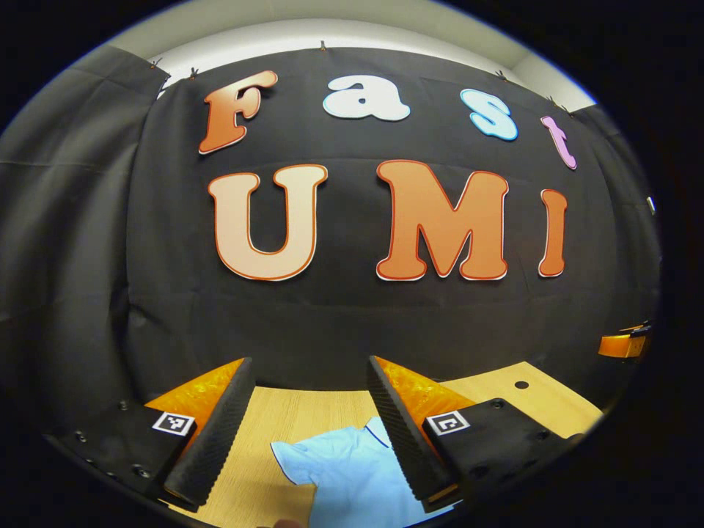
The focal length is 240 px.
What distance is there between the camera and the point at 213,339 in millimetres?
528

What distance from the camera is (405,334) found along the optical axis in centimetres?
51.9

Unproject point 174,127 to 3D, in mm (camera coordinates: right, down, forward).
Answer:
(-578, -554, 500)

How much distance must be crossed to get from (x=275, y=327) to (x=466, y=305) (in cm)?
46.9

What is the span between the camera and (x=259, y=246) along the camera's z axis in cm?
51.5

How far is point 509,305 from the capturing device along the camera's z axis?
52.0 centimetres

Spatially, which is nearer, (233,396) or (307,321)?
(233,396)

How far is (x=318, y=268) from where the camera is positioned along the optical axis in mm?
512

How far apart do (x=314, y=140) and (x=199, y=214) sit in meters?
0.38

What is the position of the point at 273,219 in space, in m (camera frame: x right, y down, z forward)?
(-0.179, -0.118, 0.511)

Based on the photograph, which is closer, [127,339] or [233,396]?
[233,396]

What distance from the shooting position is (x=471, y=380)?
576mm

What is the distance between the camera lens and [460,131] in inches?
19.61

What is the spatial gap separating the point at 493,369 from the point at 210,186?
1033mm

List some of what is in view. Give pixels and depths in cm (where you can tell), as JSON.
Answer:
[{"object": "light blue short-sleeved shirt", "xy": [347, 477]}, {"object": "collar", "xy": [375, 430], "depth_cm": 40.7}]

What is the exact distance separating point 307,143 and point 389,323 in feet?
1.71

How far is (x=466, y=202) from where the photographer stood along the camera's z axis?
1.628 feet
